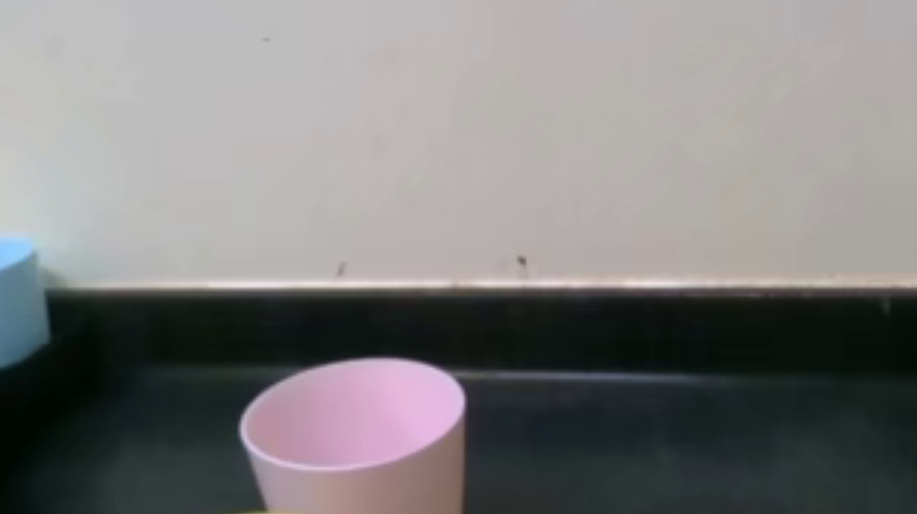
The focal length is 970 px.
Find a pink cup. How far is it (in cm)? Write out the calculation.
Position in the image: (357, 424)
Edges: (265, 500), (459, 500)
Apparent size = 459 - 265 = 194 px
True size ≈ 6.4 cm
Depth = focal length · true size / apparent size = 970 · 6.4 / 194 = 32.0 cm
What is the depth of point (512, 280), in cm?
52.2
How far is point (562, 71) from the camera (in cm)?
47.4
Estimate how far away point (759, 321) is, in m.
0.483
